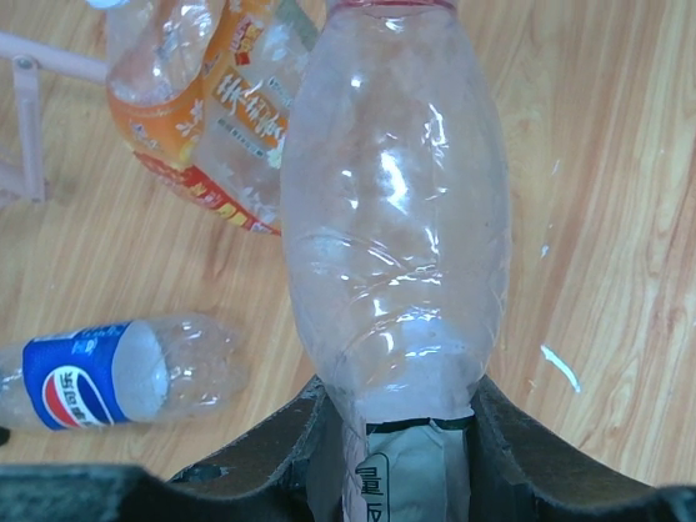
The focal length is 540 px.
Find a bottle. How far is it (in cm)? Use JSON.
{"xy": [136, 371], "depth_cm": 33.2}
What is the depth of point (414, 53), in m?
0.104
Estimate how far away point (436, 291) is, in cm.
9.6
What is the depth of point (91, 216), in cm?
42.8
